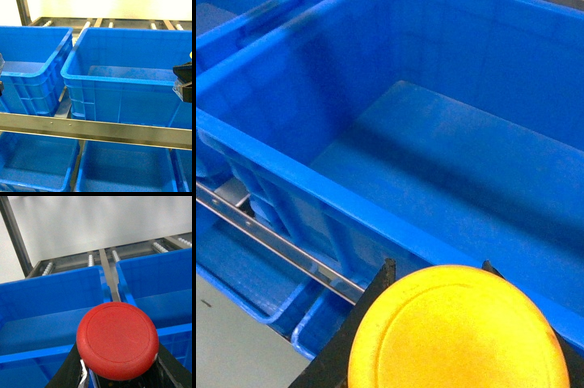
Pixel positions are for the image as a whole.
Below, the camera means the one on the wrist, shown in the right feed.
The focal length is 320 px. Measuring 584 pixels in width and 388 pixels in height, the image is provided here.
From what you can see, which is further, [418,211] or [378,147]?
[378,147]

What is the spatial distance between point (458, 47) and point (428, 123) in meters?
0.107

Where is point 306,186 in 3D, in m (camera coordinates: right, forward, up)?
(-0.051, 0.199, 0.004)

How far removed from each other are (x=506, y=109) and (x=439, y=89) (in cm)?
10.5

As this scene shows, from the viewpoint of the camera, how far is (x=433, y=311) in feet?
0.215

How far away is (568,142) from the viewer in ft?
1.386

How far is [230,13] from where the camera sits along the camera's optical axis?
25.55 inches

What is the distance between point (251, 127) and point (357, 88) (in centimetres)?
17.1

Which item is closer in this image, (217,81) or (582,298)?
(217,81)

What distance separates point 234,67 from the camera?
0.903ft

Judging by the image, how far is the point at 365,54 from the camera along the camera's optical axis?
418 millimetres

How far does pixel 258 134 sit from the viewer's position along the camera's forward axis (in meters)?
0.323

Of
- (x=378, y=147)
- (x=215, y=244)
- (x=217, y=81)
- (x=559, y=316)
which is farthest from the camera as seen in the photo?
(x=215, y=244)

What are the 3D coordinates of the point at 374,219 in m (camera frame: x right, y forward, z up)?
(-0.009, 0.185, -0.015)

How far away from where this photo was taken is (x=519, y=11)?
13.69 inches

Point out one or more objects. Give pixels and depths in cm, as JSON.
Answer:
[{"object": "yellow button", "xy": [458, 332], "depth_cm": 6.3}]

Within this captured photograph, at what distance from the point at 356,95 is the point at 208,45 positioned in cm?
18.3

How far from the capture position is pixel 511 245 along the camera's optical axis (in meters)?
0.353
